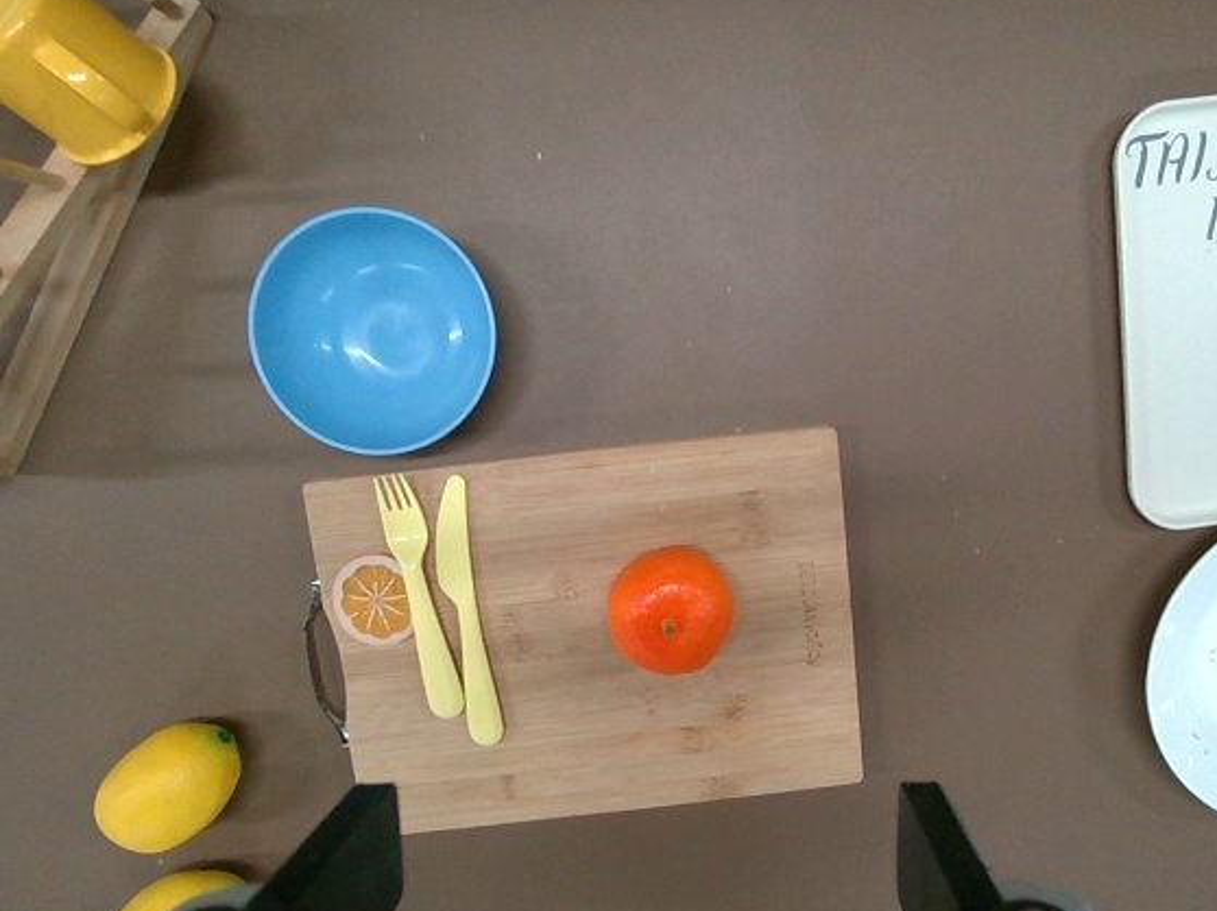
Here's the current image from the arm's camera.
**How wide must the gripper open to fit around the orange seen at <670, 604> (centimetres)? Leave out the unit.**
7.1

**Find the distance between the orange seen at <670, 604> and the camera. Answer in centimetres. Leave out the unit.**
47.4

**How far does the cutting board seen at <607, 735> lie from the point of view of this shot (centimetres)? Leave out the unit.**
54.4

